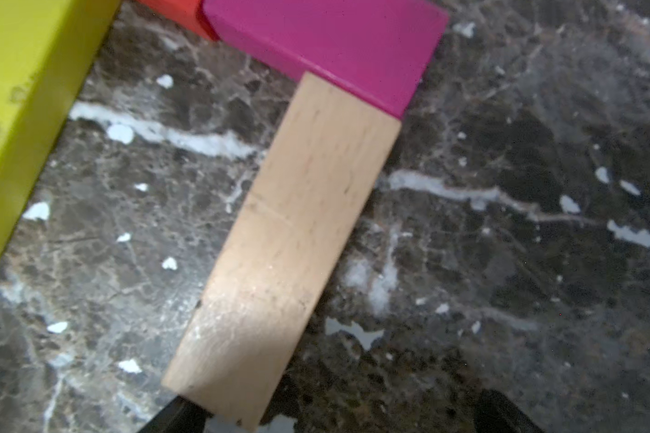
EE-frame delta to the pink block at (297, 6) - Left by 1 cm, up by 10 cm and forward by 3 cm.
